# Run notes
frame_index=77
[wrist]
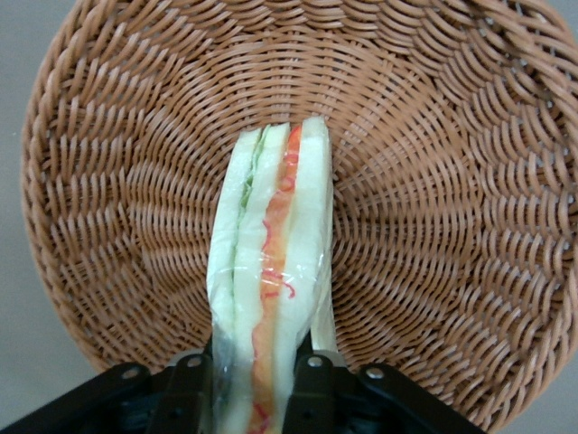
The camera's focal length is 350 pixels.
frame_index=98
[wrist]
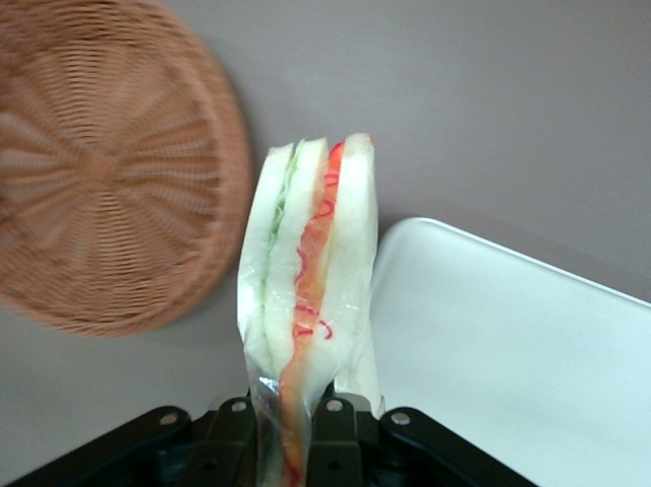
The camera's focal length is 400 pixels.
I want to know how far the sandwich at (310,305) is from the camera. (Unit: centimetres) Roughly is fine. 13 centimetres
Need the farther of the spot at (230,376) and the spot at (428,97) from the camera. the spot at (230,376)
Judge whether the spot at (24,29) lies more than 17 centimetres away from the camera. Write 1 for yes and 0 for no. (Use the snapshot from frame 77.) 1
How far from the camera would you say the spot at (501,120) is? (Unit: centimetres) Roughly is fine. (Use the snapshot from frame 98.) 33 centimetres
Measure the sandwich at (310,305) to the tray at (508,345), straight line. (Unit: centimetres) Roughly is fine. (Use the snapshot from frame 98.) 31 centimetres
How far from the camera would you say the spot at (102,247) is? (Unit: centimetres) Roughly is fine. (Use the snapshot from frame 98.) 38 centimetres
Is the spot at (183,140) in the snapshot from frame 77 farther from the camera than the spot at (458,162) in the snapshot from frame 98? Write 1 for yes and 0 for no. 0
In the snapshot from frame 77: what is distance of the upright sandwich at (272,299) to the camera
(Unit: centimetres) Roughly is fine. 13 centimetres
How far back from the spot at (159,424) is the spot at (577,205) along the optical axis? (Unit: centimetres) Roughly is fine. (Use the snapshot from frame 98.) 23 centimetres
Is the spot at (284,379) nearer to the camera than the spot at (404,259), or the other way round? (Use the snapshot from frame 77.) the spot at (284,379)
